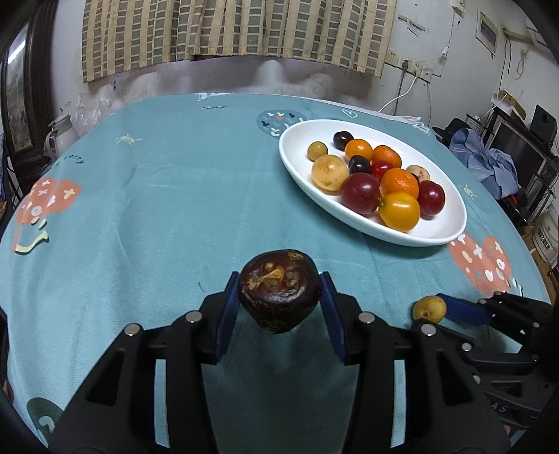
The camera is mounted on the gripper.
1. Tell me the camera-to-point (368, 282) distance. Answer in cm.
15.3cm
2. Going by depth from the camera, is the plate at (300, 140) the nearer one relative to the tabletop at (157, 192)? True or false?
False
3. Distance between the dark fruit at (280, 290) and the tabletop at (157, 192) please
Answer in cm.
16.4cm
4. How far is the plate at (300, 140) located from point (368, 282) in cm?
19.6cm
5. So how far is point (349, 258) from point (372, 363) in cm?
11.9cm
